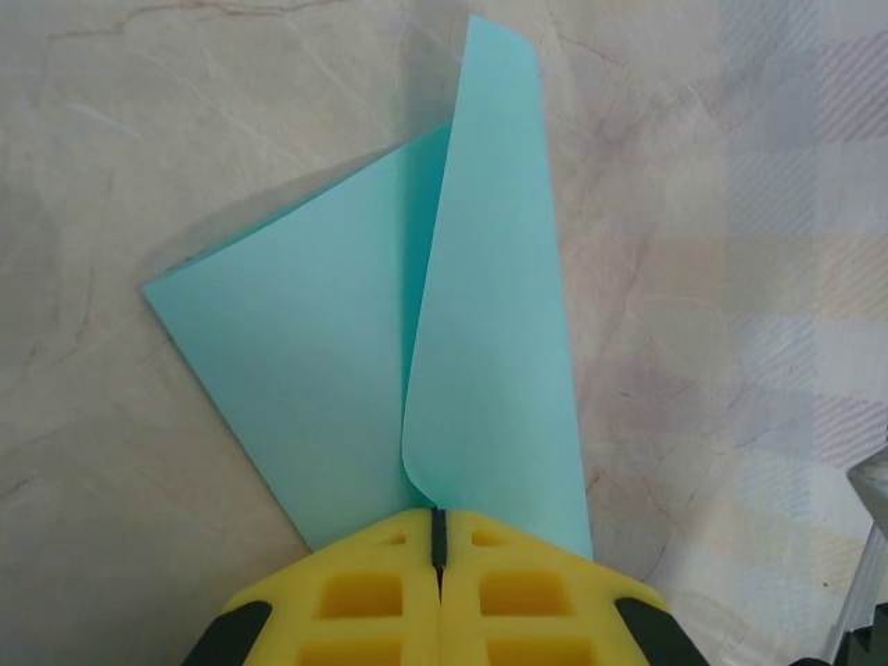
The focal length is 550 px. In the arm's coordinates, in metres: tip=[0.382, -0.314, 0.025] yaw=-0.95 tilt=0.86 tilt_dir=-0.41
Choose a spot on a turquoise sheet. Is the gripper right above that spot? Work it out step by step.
Turquoise sheet: at (305, 347)
Going straight down, the gripper lands at: (422, 533)
Gap right in the picture ≈ -0.024 m
Gap up in the picture ≈ 0.035 m
Picture right, in the arm's axes = (cos(yaw), sin(yaw)) = (cos(-0.95), sin(-0.95)) = (0.582, -0.813)
Picture up, in the arm's axes = (-sin(yaw), cos(yaw)) = (0.813, 0.582)
Move = gap right × picture right + gap up × picture up = -0.024 × (0.582, -0.813) + 0.035 × (0.813, 0.582) = (0.014, 0.040) m
Goal = tip + move = (0.382, -0.314) + (0.014, 0.040) = (0.396, -0.274) m
Length of the move = √(0.014² + 0.040²) = 0.042 m
Lined up (within 0.02 m)? 0.042 ≥ 0.02, so no
